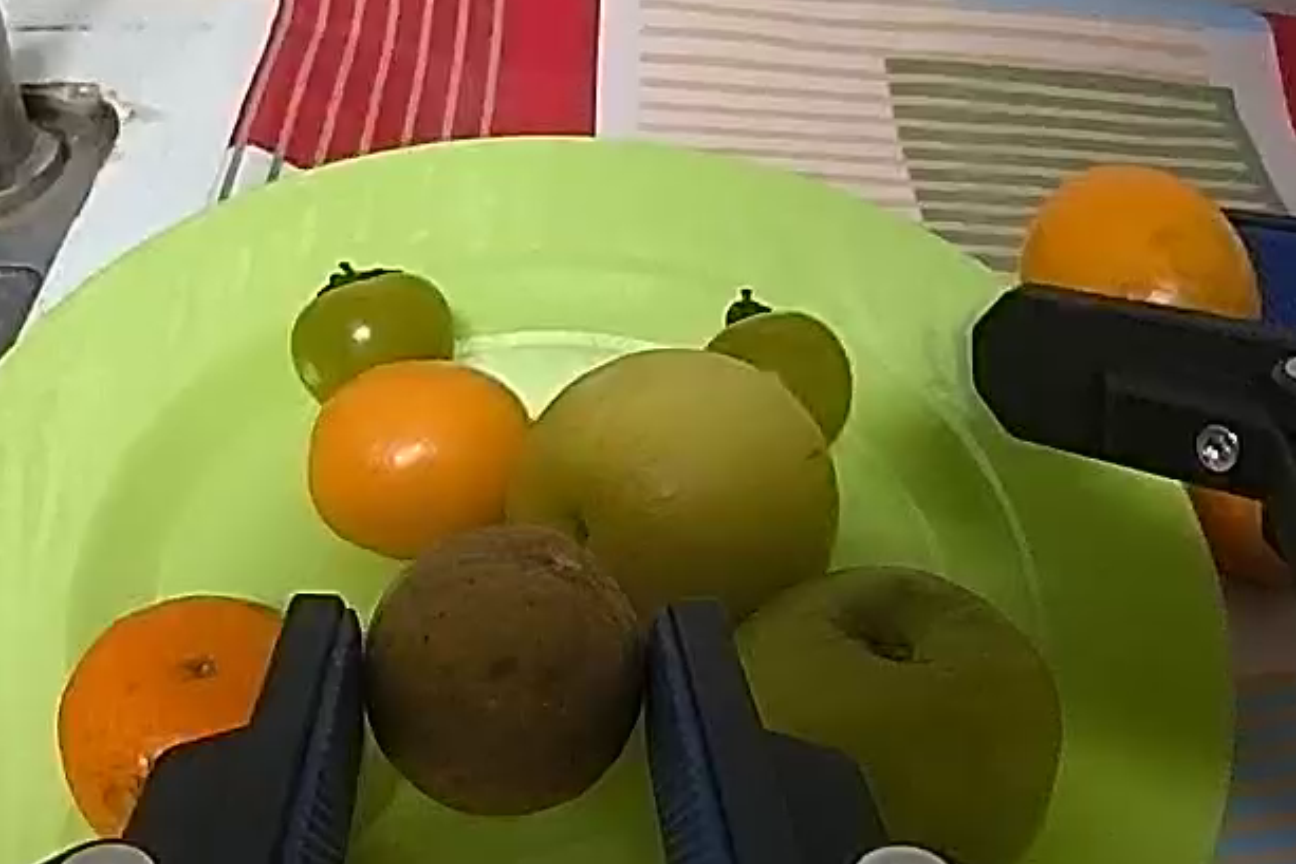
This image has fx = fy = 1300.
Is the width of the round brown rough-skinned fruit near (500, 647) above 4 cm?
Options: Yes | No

No

